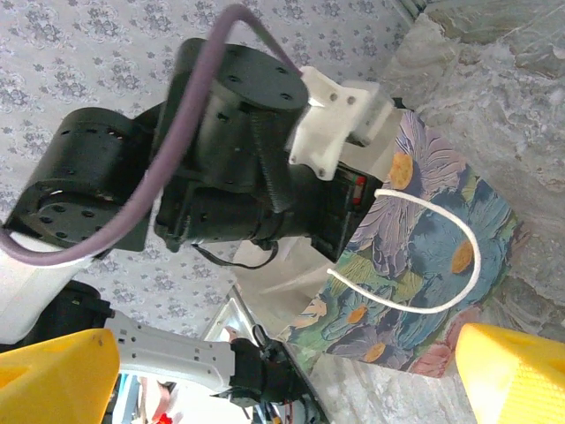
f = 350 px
- What's the range from the camera to pixel (x=122, y=213) in centimetres? No need to be exact. Answer in JSON.
- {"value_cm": 17}
- which is nearer, pixel (x=136, y=14) or pixel (x=538, y=124)
Answer in JSON.
- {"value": "pixel (x=538, y=124)"}
- What depth does the camera see pixel (x=111, y=343) at in centimetres? No need to be exact. Answer in JSON.
- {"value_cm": 9}
- Which sits closer to the camera, pixel (x=531, y=329) or pixel (x=301, y=17), in this frame? Answer in JSON.
- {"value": "pixel (x=531, y=329)"}
- Checking: how far is pixel (x=346, y=306) from my camera right now in centimetres? No need to be exact. Answer in JSON.
- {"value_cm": 28}
- In three-dimensional space, how far apart are pixel (x=531, y=329) and pixel (x=301, y=17) in centimetres? No need to be exact. Answer in JSON.
- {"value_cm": 65}
